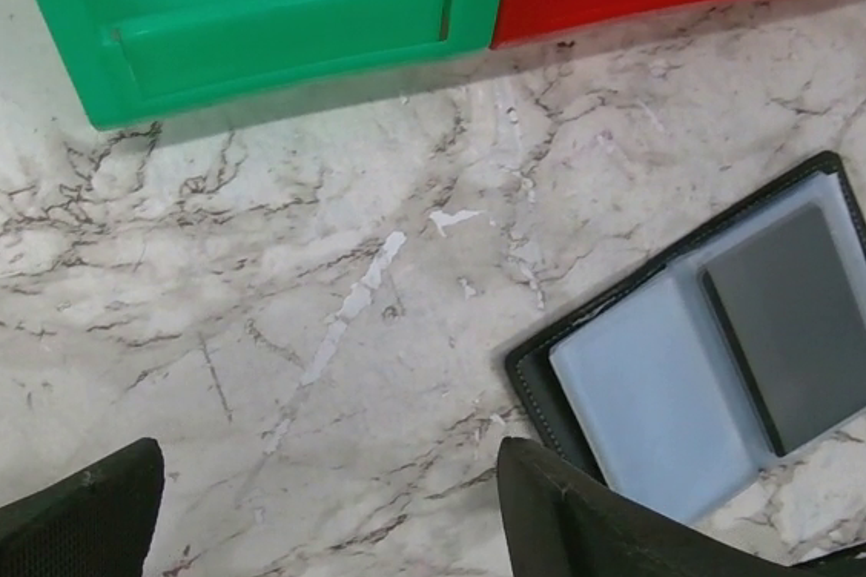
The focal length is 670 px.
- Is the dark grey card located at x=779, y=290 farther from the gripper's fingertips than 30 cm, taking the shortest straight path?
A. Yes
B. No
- B
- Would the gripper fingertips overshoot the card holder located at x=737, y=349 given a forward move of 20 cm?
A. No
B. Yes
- B
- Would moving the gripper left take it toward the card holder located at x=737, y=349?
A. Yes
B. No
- B
